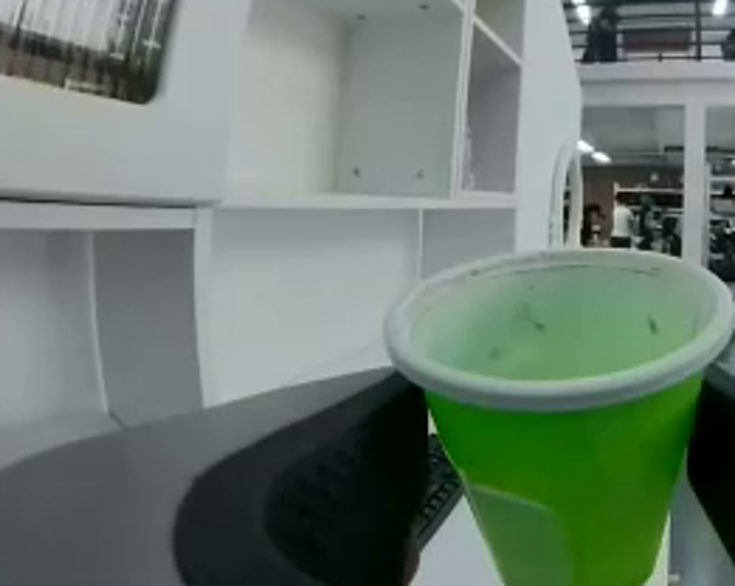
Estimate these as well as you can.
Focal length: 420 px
**Question:** Point to the cup.
**Answer:** (x=564, y=432)

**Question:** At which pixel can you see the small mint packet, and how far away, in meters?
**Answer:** I don't see the small mint packet anywhere in the frame.

**Question:** What distance separates the surface at (x=212, y=116) from the camera? Reply in plain English.
**Answer:** From where the picture was taken, the surface at (x=212, y=116) is about 0.311 m away.

